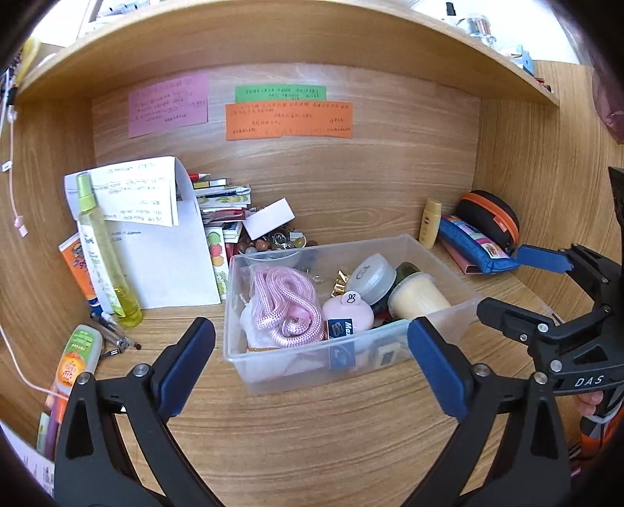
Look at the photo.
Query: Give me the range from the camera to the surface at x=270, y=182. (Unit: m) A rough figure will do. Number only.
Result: 0.38
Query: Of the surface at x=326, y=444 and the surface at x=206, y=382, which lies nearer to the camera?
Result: surface at x=326, y=444
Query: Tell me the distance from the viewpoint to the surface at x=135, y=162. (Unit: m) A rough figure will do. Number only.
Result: 0.18
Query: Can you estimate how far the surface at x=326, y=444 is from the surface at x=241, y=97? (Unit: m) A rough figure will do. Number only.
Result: 0.45
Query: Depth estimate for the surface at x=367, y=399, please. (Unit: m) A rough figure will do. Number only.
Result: 0.20
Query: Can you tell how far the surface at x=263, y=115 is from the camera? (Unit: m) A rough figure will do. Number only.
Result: 0.33
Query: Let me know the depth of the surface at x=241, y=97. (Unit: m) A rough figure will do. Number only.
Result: 0.30
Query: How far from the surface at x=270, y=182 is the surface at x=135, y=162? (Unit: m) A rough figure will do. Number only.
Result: 0.23
